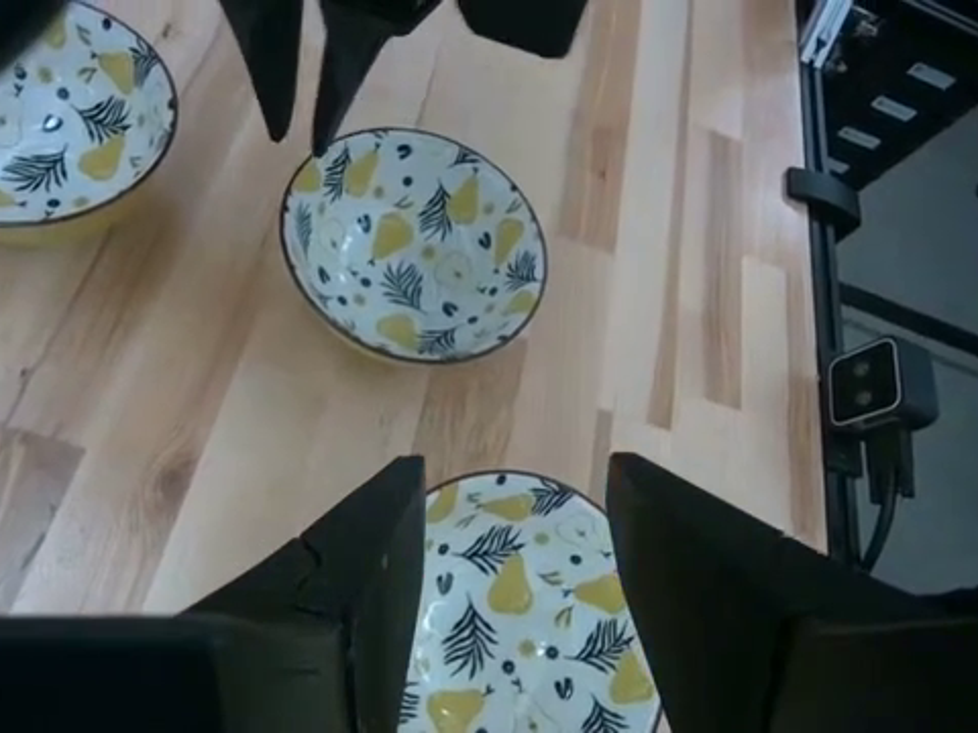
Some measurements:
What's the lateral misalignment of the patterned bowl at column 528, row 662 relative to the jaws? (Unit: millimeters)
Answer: 17 right
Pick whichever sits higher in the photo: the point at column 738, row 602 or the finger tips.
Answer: the finger tips
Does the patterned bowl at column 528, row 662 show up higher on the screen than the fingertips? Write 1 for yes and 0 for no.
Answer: 0
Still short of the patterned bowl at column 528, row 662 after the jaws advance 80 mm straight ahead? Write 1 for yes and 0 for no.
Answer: 1
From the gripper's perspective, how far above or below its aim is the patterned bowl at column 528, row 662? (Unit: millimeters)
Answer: 152 down
